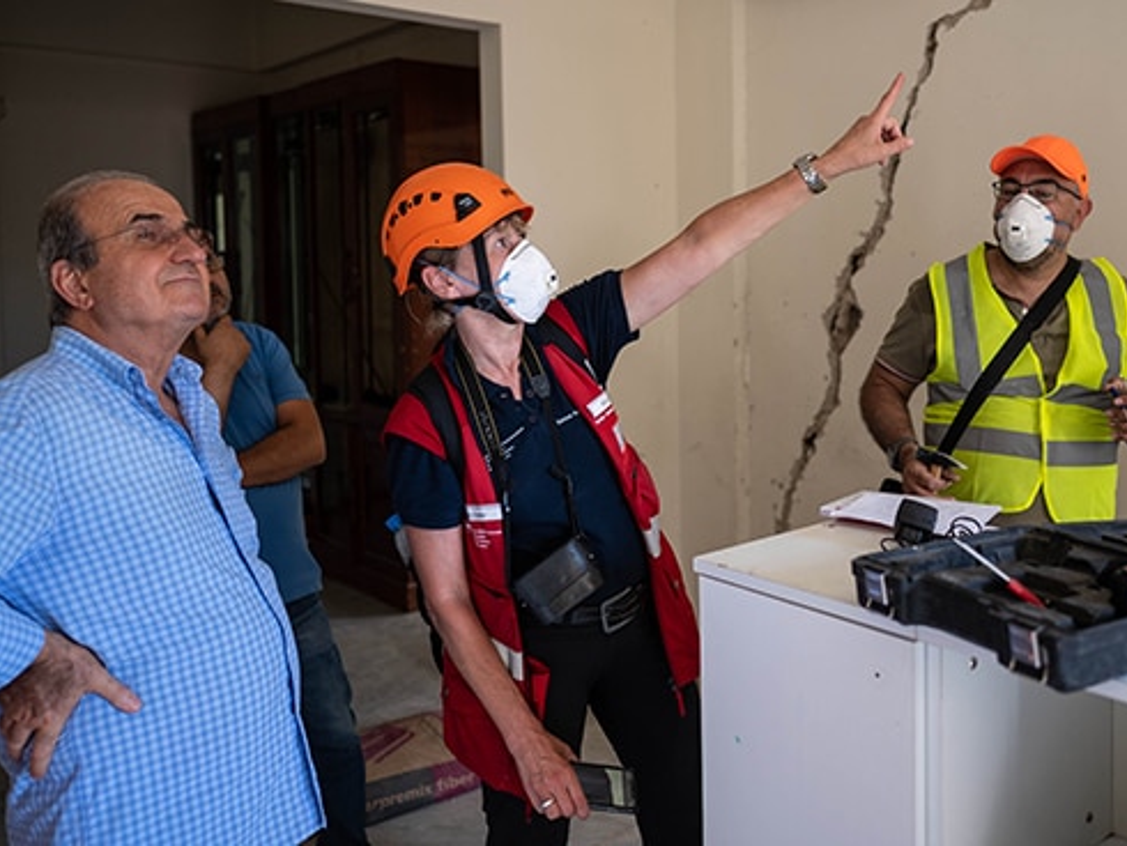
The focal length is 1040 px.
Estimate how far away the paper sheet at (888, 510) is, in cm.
149.1
